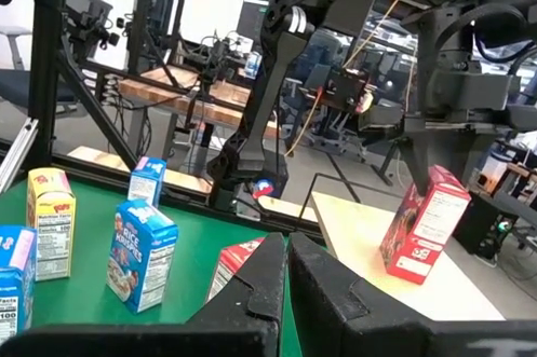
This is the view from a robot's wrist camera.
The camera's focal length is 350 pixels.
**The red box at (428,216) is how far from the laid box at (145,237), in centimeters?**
That's roughly 31.7 cm.

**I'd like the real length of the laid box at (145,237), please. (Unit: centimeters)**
That's around 13.5 cm.

